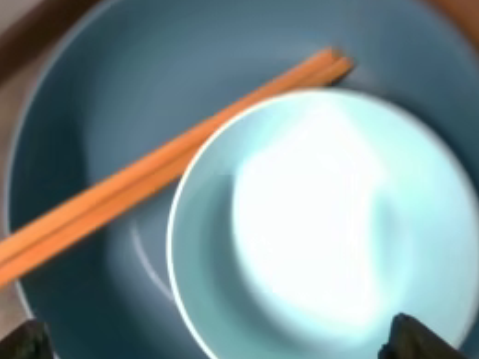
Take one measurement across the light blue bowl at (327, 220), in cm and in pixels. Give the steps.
Physical size ≈ 12.4 cm
Opposite edges: (198, 340), (453, 154)
Size in pixels = √((453 − 198)² + (340 − 154)²) = 316 px
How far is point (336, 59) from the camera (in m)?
0.276
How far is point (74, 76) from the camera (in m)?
0.261
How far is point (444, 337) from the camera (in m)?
0.225
